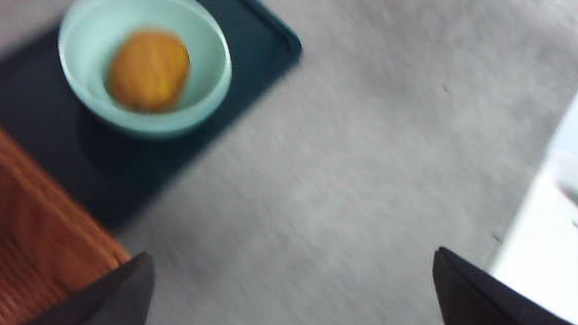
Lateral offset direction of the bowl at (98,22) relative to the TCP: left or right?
left
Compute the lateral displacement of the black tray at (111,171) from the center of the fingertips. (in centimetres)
left: 14.3cm
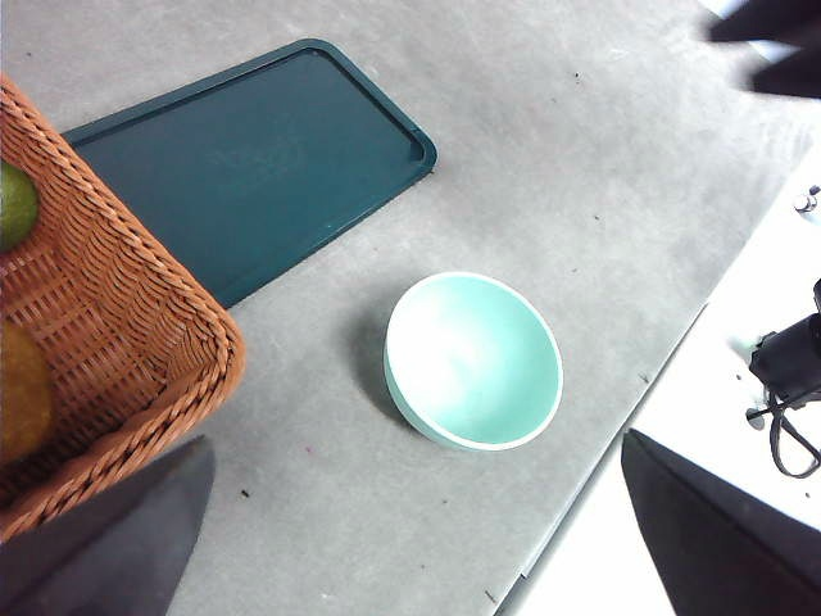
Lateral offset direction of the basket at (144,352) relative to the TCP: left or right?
left
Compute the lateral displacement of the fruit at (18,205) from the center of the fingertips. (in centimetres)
left: 21.7cm
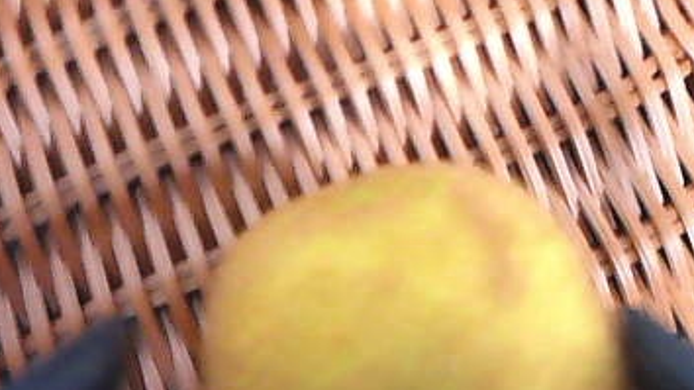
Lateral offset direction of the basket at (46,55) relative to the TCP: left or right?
left
